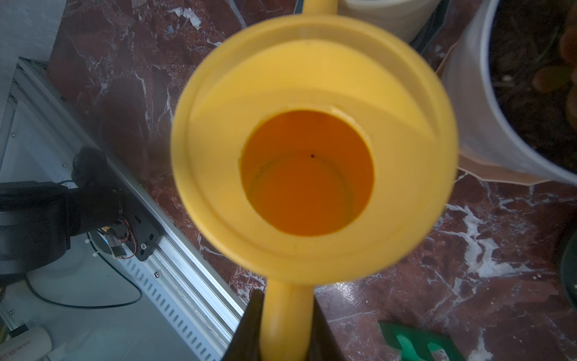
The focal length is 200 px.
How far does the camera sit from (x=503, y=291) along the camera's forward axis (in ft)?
0.662

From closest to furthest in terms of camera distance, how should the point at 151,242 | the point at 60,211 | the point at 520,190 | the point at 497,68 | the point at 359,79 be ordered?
the point at 359,79, the point at 497,68, the point at 520,190, the point at 60,211, the point at 151,242

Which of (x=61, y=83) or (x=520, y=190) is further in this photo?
(x=61, y=83)

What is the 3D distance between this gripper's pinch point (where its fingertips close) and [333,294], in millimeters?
190

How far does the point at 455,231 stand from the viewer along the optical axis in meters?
0.207

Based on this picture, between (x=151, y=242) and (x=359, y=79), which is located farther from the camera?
(x=151, y=242)

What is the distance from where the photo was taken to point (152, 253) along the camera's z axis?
337 mm

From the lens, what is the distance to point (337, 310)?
0.255 m

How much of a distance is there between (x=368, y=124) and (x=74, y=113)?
0.493 m

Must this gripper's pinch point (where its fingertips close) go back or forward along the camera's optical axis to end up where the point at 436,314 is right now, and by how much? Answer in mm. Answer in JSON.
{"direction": "forward", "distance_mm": 127}

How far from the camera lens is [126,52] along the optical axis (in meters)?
0.302

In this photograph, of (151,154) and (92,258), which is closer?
(151,154)

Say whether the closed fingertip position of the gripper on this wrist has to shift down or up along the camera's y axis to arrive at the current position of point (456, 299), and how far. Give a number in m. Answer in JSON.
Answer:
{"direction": "down", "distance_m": 0.066}

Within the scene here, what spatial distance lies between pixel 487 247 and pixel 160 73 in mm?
438

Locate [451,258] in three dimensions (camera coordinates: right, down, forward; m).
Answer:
(0.178, 0.075, 0.211)

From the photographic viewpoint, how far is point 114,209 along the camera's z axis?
0.320m

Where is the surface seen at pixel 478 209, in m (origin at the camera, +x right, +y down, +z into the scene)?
(0.194, 0.026, 0.199)

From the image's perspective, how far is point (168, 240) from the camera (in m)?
0.323

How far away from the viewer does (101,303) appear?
39.3 cm

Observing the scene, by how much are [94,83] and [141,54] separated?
10.8 centimetres

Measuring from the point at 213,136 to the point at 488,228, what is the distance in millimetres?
268

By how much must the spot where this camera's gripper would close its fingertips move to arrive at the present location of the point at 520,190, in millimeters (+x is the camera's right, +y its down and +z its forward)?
(221, -43, 93)

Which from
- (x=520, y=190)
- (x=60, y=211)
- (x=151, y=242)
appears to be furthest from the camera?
(x=151, y=242)

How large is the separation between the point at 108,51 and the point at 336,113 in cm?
41.3

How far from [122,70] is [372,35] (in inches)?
14.97

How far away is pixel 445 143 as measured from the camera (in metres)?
0.061

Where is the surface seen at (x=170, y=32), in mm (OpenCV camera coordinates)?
(-151, -188, 276)
